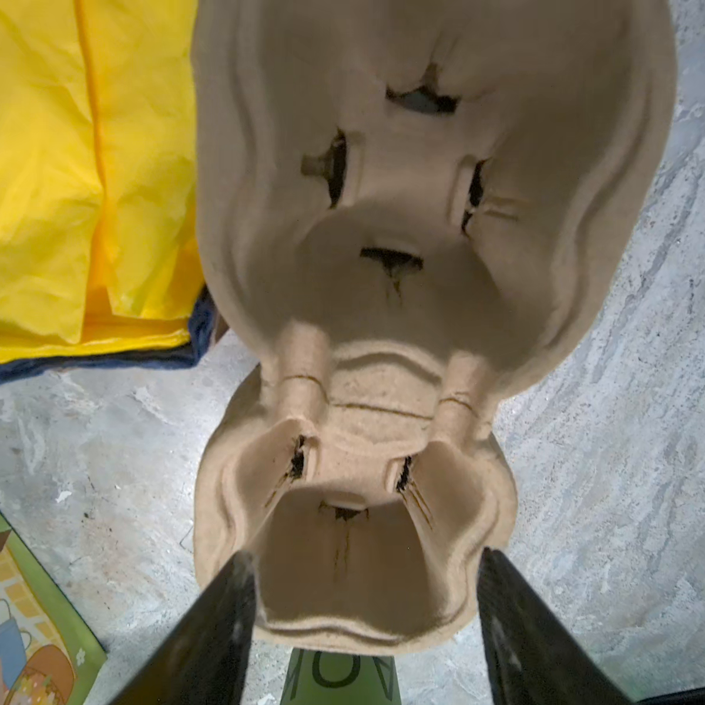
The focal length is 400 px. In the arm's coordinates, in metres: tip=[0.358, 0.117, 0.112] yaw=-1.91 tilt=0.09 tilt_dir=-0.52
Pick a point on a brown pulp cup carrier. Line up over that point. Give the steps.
Brown pulp cup carrier: at (395, 245)
Where the gripper would land: (358, 372)
Gap right in the picture ≈ 0.012 m
Gap up in the picture ≈ 0.064 m
Picture right, in the arm's axes = (cos(yaw), sin(yaw)) = (cos(-1.91), sin(-1.91)) = (-0.333, -0.943)
Picture up, in the arm's axes = (-sin(yaw), cos(yaw)) = (0.943, -0.333)
Move = gap right × picture right + gap up × picture up = 0.012 × (-0.333, -0.943) + 0.064 × (0.943, -0.333) = (0.056, -0.033) m
Goal = tip + move = (0.358, 0.117) + (0.056, -0.033) = (0.414, 0.084) m
Distance to move = √(0.056² + (-0.033)²) = 0.065 m
Lined up already (within 0.02 m)? 0.065 ≥ 0.02, so no
